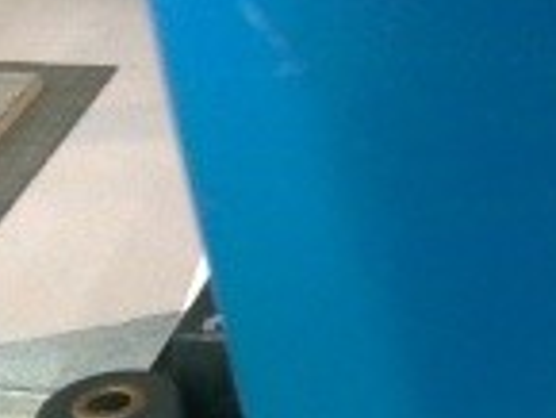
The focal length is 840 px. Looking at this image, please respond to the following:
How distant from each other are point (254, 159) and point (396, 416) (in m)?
0.02

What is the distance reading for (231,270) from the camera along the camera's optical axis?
2.10 inches

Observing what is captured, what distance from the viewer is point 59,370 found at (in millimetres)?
363

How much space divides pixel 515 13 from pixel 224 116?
1.7cm

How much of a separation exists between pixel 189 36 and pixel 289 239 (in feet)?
0.04

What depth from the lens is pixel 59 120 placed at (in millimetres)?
1668

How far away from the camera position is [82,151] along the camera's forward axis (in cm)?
158.1

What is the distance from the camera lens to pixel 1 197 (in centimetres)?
150.0

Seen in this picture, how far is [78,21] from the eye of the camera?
1998 mm

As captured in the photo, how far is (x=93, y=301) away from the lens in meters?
1.27

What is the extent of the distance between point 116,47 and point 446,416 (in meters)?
1.89

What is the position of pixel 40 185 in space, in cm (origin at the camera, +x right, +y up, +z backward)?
(-39.0, 3.9, -151.2)

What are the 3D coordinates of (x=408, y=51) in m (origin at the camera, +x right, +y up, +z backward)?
(0.006, 0.007, -0.038)

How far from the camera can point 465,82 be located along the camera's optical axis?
3.8 centimetres

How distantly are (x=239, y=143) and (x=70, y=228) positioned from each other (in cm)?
139.8

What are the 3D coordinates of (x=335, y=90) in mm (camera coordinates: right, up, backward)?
(3, 6, -40)

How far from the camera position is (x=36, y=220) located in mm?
1438

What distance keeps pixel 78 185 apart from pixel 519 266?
1.50m
